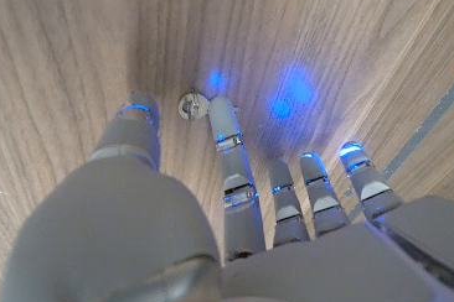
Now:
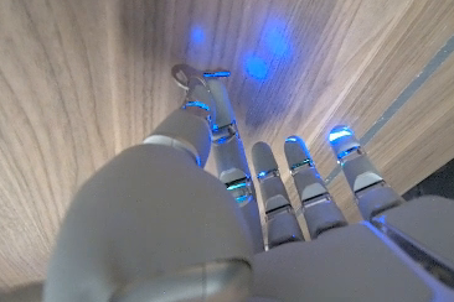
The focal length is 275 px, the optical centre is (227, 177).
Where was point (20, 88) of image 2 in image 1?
[45, 131]
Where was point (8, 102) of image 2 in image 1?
[34, 143]
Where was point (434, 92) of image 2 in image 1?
[438, 146]
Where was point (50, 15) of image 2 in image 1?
[77, 72]
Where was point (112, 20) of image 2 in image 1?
[128, 76]
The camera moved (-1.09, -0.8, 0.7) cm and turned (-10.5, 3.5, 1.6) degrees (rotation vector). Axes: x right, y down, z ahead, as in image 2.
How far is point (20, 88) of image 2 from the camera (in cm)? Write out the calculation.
In image 1: (45, 131)
Lens distortion: small, but non-square pixels can throw off triangulation
Estimated depth ≈ 14.0 cm
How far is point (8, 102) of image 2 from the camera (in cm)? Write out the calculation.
In image 1: (34, 143)
Lens distortion: small, but non-square pixels can throw off triangulation
Estimated depth ≈ 14.3 cm
